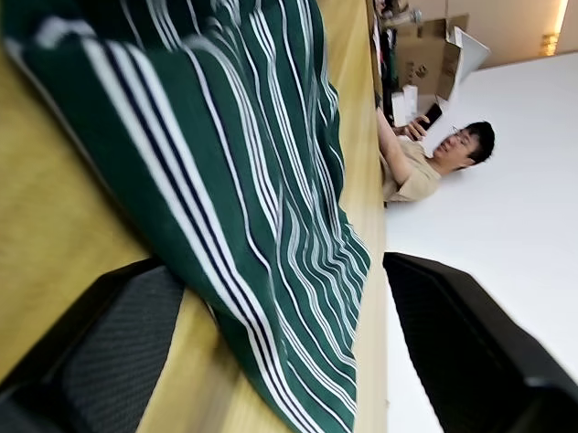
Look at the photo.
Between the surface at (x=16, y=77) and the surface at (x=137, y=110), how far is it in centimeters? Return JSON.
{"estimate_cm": 3.0}
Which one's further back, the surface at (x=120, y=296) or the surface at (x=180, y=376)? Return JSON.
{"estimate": "surface at (x=180, y=376)"}
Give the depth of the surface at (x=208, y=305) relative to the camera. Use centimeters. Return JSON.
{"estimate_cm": 11.1}
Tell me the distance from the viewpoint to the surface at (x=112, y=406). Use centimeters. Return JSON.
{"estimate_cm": 5.9}
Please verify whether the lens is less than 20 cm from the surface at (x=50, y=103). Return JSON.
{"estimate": true}
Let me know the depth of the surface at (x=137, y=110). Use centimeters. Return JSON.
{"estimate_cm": 8.1}
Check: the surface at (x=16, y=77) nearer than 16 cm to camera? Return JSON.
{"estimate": true}
